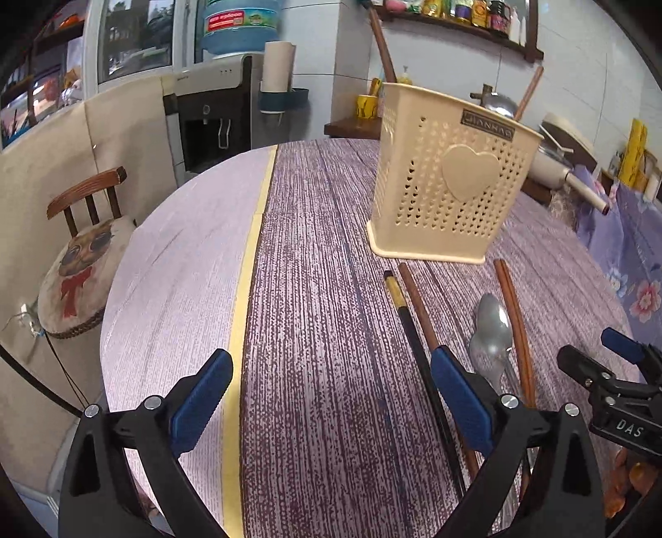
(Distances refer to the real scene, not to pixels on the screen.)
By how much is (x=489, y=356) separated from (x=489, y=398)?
10.6cm

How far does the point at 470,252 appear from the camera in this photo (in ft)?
0.771

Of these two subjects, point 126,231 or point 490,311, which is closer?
point 490,311

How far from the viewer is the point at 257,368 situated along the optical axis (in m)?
0.149

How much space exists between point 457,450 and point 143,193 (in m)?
0.991

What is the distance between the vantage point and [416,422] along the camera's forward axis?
12.9 cm

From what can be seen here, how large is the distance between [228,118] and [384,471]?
0.838 meters

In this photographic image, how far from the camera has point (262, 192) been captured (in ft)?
1.036

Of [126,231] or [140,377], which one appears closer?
[140,377]

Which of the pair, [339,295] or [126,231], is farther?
[126,231]

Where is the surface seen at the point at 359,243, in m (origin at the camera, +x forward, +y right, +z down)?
(0.250, 0.027, -0.035)

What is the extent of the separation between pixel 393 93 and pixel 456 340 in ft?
0.631

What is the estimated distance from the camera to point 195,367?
0.465 feet

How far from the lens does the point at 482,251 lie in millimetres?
234

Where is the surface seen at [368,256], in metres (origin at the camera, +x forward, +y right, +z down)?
(0.236, 0.034, -0.020)

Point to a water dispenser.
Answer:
(219, 108)

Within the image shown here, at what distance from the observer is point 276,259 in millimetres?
222

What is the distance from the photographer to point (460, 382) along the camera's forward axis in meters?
0.080
